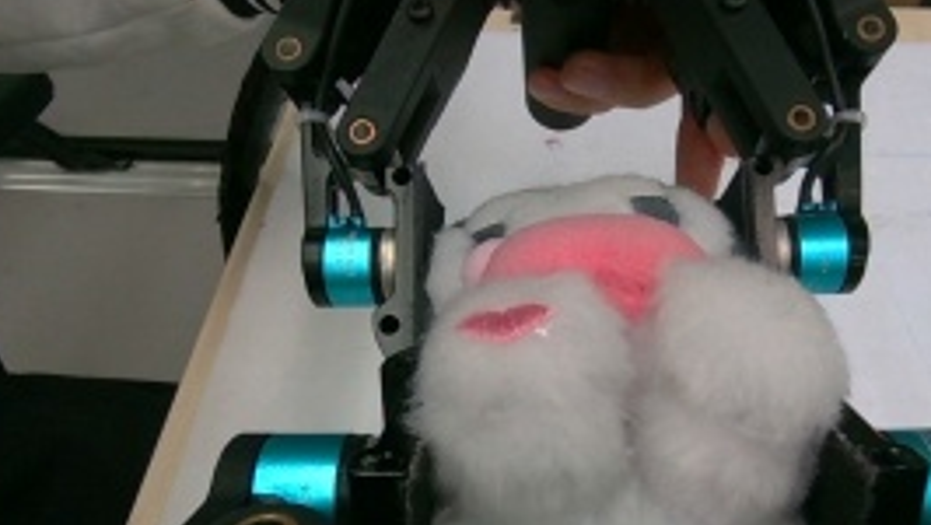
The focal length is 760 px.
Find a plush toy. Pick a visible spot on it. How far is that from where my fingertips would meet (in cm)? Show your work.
Where the fingertips would meet: pixel (581, 414), depth ≈ 11.2 cm
Plush toy: pixel (621, 491), depth ≈ 7.9 cm
Ahead = object depth - fingertip depth = 7.9 - 11.2 = -3.3 cm
Right of the fingertips ≈ 0.2 cm
Down from the fingertips ≈ 0.6 cm
Total distance = sqrt(ahead^2 + right^2 + down^2) = sqrt((-3.3)^2 + 0.2^2 + 0.6^2) = 3.4 cm
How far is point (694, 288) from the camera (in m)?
0.08
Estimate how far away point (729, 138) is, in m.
0.15
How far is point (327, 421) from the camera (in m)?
0.30
